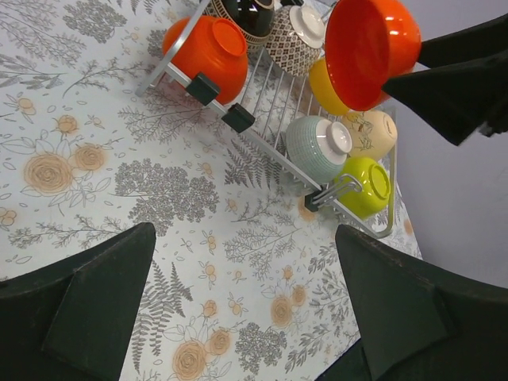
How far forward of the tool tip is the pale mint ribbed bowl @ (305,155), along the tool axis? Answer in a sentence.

The approach depth from the fingertips to the pale mint ribbed bowl @ (305,155) is about 0.239 m.

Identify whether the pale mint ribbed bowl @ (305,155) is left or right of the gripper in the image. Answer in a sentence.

With respect to the fingers, the pale mint ribbed bowl @ (305,155) is located on the right.

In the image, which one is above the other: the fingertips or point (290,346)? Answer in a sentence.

In the image, the fingertips are above point (290,346).

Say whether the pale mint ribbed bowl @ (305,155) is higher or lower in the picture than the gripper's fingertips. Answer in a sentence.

In the picture, the pale mint ribbed bowl @ (305,155) appears higher than the gripper's fingertips.

